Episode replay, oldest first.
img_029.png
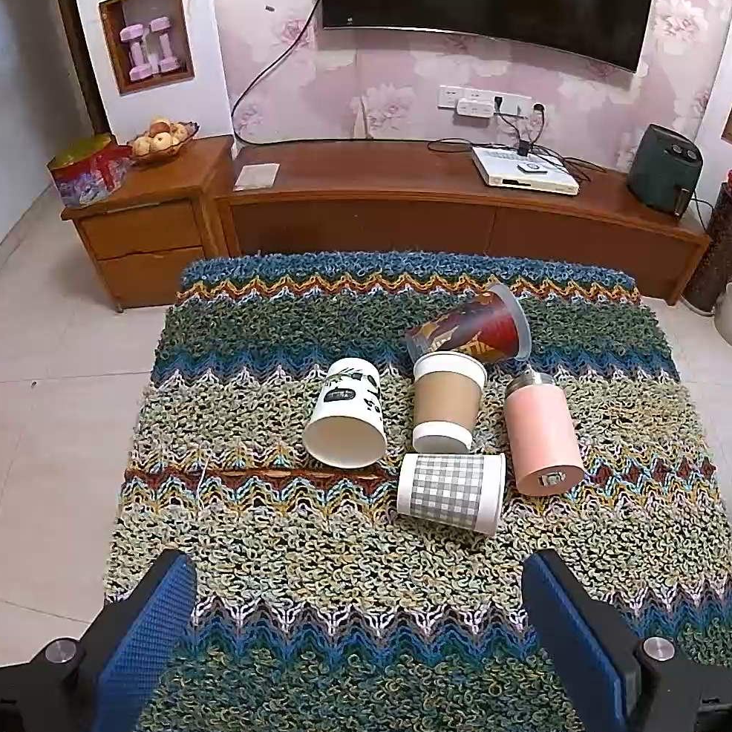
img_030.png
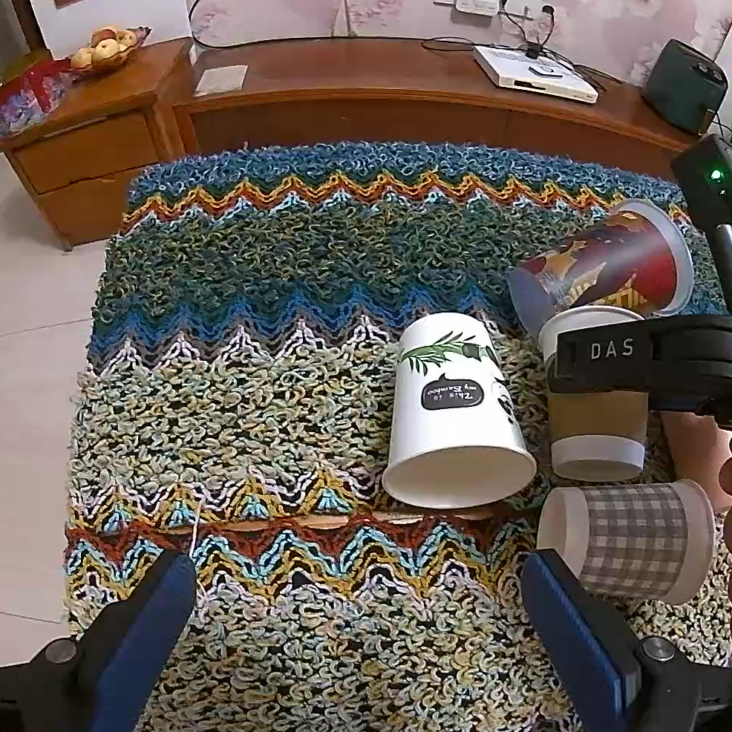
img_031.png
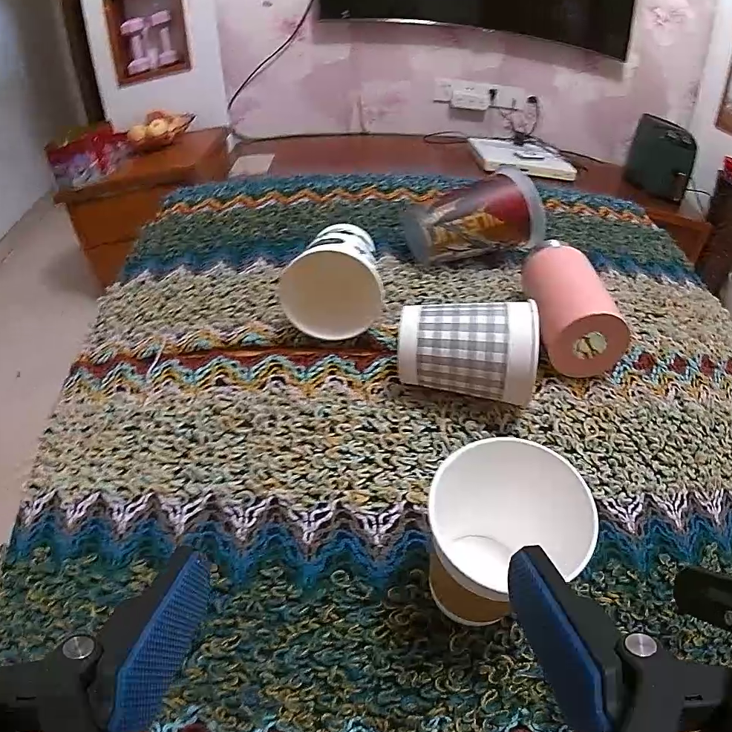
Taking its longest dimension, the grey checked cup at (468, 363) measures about 8.6 cm.
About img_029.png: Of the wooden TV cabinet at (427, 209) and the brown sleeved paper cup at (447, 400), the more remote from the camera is the wooden TV cabinet.
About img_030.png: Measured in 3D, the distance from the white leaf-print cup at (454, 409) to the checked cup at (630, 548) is 11.0 cm.
